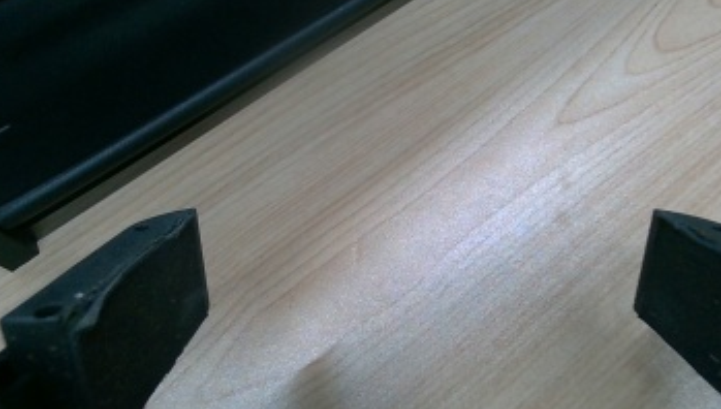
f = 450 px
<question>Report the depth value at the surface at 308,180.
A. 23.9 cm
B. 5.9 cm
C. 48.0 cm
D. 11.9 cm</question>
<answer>A.</answer>
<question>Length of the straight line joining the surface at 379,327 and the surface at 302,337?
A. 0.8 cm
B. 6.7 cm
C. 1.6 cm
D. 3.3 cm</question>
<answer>D.</answer>
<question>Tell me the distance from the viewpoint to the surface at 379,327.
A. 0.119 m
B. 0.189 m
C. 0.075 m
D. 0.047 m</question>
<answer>B.</answer>
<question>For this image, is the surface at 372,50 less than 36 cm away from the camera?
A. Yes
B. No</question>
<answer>A.</answer>
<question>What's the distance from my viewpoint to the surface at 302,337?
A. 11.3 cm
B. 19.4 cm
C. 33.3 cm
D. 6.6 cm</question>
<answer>B.</answer>
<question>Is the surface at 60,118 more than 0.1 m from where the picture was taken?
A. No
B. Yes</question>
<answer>B.</answer>
